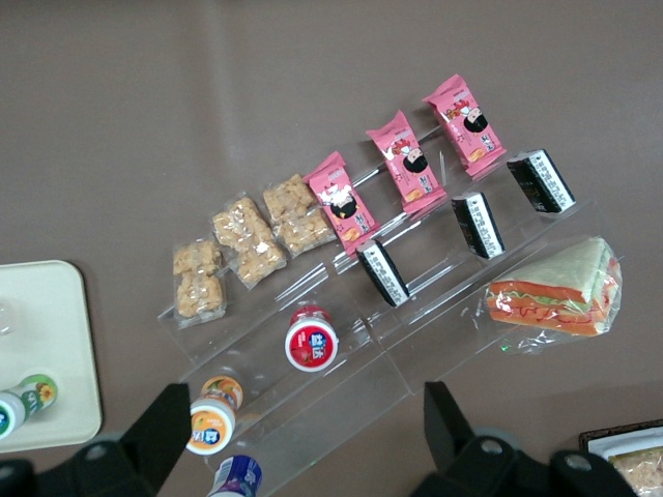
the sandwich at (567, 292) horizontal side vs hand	right
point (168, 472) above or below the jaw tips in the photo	below
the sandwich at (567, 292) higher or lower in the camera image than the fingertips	higher
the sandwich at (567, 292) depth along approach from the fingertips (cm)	20
